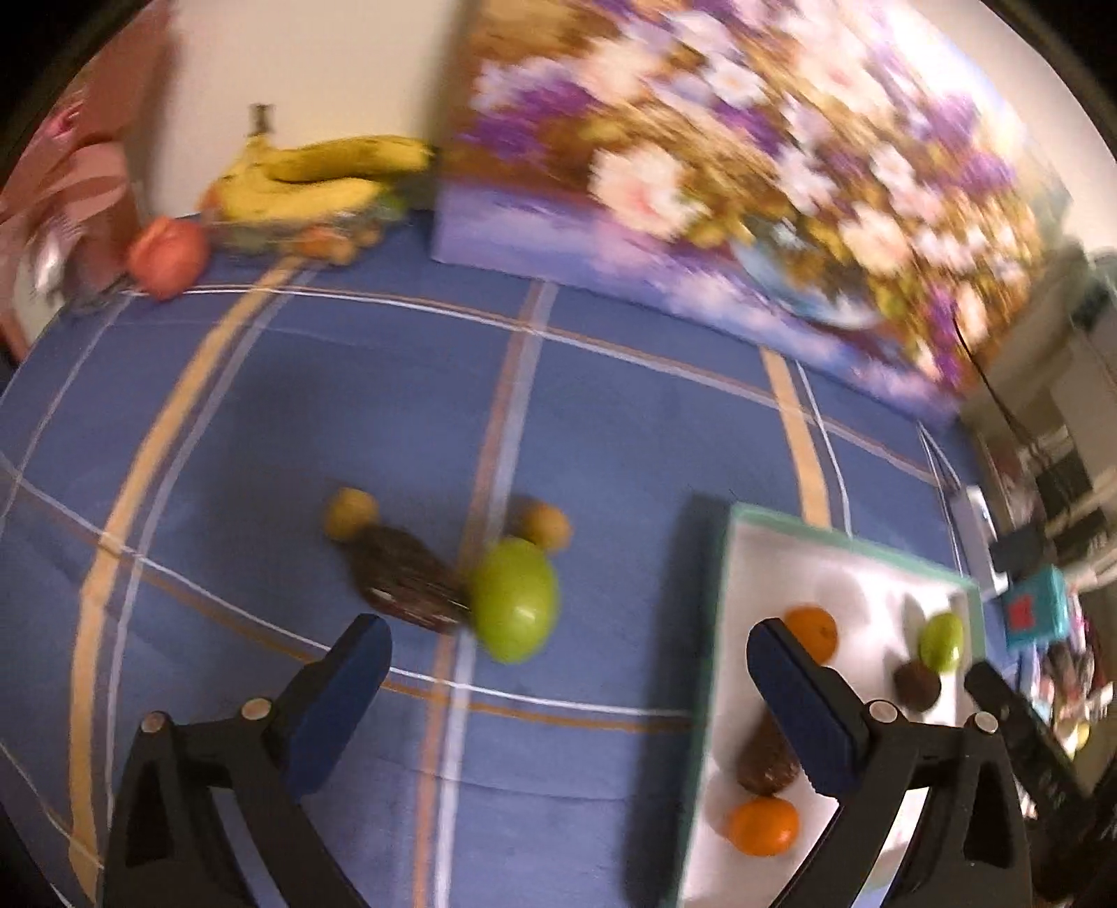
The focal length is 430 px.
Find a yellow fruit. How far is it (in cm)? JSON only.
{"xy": [350, 508], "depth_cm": 17.8}
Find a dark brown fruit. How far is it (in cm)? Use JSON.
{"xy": [769, 767], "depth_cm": 15.1}
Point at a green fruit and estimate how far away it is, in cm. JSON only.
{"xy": [514, 587], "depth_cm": 16.5}
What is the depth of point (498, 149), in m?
0.231
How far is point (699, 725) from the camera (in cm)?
16.8
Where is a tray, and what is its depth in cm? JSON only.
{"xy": [777, 562], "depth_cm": 23.2}
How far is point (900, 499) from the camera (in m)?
0.294
